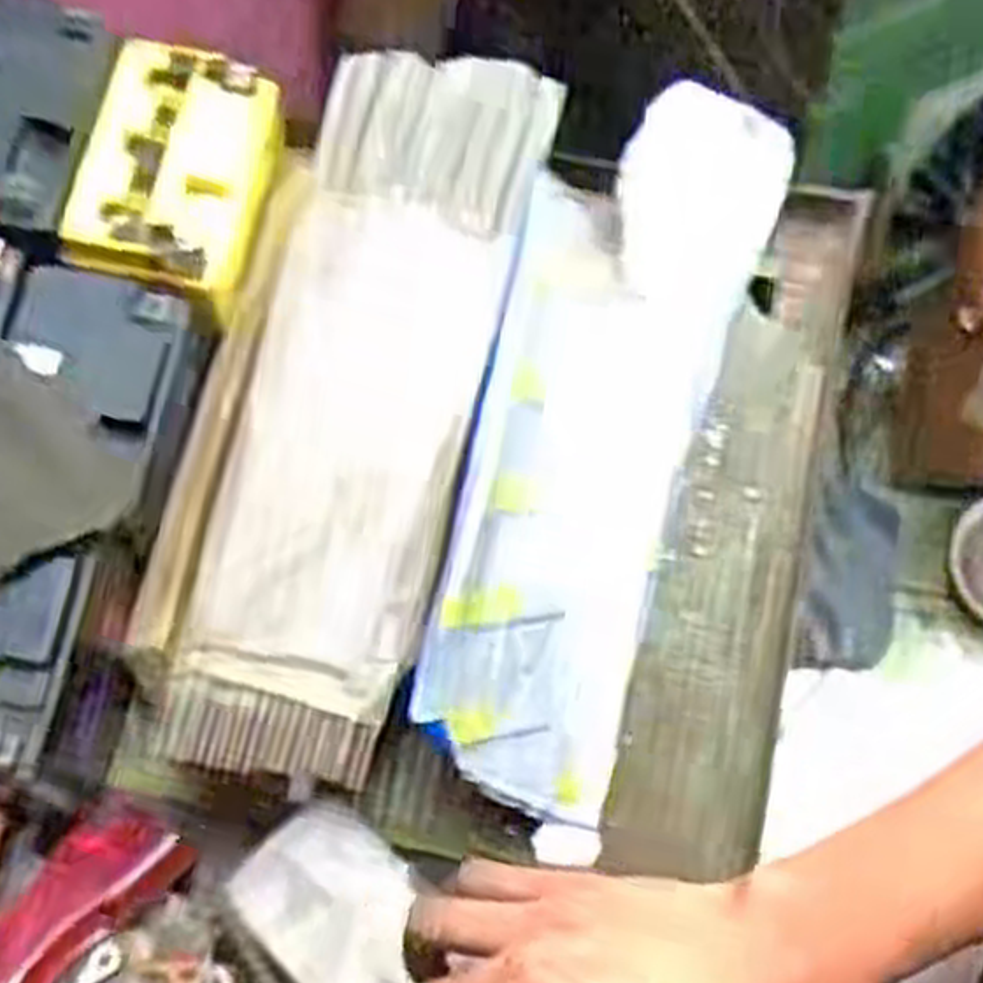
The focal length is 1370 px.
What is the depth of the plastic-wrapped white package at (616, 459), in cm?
62.5
